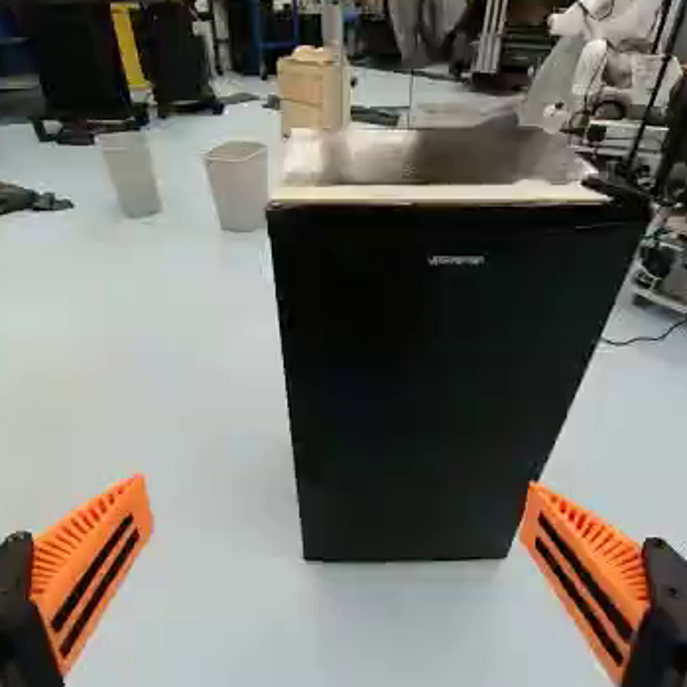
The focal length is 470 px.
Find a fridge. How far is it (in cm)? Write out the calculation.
Location: (453, 369)
Edge pixels: (282, 355), (605, 323)
Size in the image = sqrt((605 - 282)**2 + (355 - 323)**2) = 325 px
True size ~ 46.3 cm
Depth = focal length * true size / size in the image = 470 * 46.3 / 325 = 67.0 cm
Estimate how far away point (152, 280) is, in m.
2.07
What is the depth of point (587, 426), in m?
1.40
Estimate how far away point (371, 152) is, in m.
0.74
